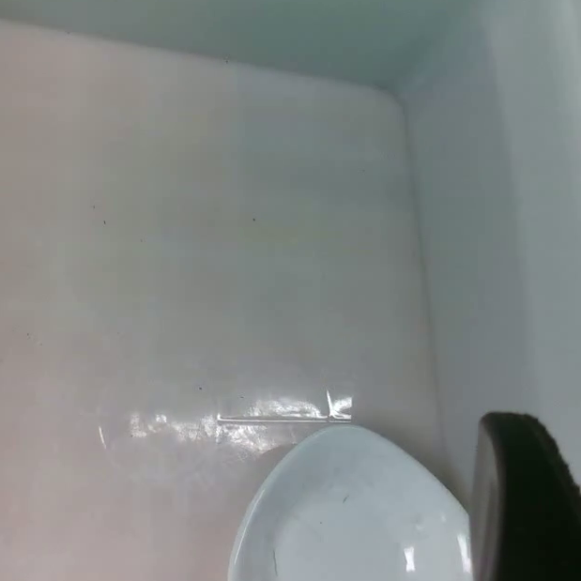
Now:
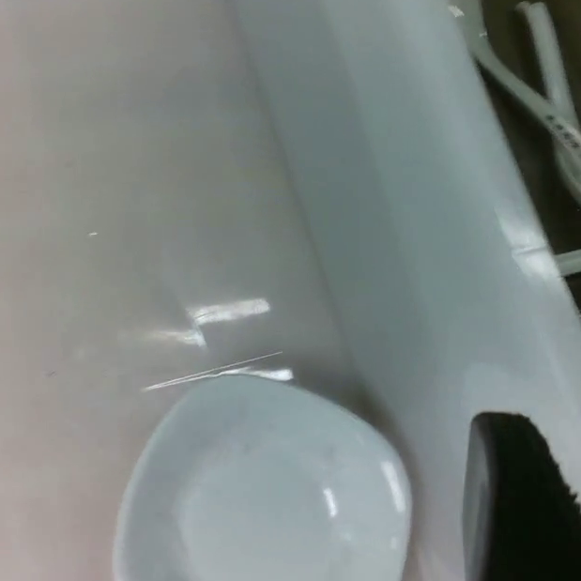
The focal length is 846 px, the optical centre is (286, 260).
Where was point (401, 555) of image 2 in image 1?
out of view
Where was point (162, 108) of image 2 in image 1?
[334, 192]
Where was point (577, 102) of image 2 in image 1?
out of view
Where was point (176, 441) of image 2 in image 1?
[296, 472]
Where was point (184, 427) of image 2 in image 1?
[305, 462]
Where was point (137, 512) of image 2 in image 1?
[254, 523]
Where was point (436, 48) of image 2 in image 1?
out of view
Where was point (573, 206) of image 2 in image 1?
out of view
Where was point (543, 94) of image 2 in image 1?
out of view
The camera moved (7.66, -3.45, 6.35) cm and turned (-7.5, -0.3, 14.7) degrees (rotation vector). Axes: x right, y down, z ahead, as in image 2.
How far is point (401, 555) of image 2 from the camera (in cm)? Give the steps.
Same point in image 1: out of view, so can't triangulate
Depth by eye ≈ 38.0 cm
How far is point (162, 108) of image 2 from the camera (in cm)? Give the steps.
Same point in image 1: (334, 192)
Lens distortion: small
Corrected for the turn = (334, 192) rotated by (7.5, 0.3, -14.7) degrees = (306, 69)
Disparity in x = 306 − 162 = 144 px
Pixels from centre = 306 − 286 = 20 px
Depth = (focal length × move right − pixels from centre × move ahead) ÷ disparity = (846 × 7.66 − 20 × 6.35) ÷ 144 = (6480.36 − 127) ÷ 144 = 6353.36 ÷ 144 = 44.1 cm
